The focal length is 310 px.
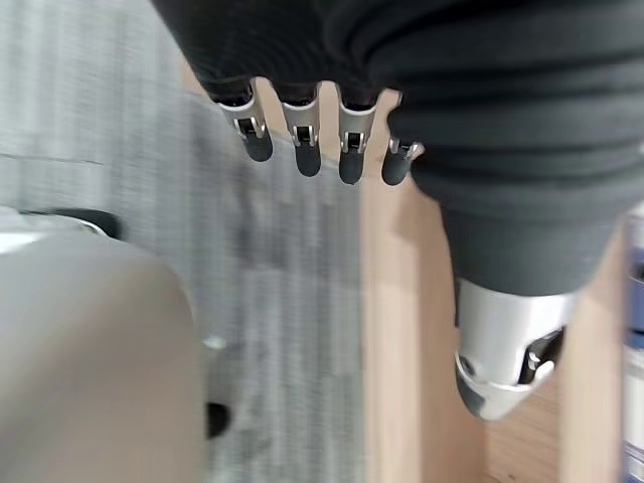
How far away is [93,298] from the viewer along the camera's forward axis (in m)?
0.172

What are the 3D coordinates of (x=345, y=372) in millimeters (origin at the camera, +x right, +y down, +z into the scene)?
(38, 261, 708)

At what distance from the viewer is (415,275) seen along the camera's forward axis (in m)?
0.704

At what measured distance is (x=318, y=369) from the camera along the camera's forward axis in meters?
0.680

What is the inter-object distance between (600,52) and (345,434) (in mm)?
791

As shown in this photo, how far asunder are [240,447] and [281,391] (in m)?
0.121

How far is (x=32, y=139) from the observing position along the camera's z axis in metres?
0.480

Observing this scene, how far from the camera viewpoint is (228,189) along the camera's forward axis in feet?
1.973

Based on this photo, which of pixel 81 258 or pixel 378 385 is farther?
pixel 378 385

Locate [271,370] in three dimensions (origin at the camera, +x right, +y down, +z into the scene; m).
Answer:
(-0.116, 0.229, 0.634)

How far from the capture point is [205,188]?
0.584m

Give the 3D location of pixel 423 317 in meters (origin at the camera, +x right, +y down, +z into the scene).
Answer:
(0.214, 0.136, 0.713)

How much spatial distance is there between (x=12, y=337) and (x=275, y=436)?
0.597 metres

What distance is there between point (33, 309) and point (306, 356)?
56.0 centimetres

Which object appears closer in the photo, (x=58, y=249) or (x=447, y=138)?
(x=447, y=138)

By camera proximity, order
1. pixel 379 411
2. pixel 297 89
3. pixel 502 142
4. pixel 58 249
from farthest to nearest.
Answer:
1. pixel 379 411
2. pixel 58 249
3. pixel 297 89
4. pixel 502 142

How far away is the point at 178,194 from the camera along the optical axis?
0.565m

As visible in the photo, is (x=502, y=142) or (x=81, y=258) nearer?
(x=502, y=142)

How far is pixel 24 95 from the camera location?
476 millimetres

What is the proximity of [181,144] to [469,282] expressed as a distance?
0.616m

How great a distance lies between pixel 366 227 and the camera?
2.418 ft

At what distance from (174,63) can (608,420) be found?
0.825 metres

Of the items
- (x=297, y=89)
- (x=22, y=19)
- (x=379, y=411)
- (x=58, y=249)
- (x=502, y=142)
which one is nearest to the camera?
(x=502, y=142)
